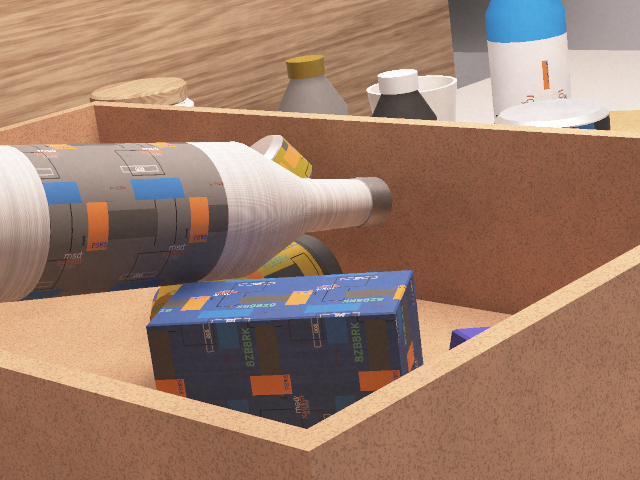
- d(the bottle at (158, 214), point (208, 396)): 0.094 m
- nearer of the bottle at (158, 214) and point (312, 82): the bottle at (158, 214)
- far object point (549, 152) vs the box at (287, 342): point (549, 152)
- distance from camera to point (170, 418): 0.495 m
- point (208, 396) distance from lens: 0.714 m
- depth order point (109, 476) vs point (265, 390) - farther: point (265, 390)
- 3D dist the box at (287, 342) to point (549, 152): 0.226 m
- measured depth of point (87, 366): 0.894 m
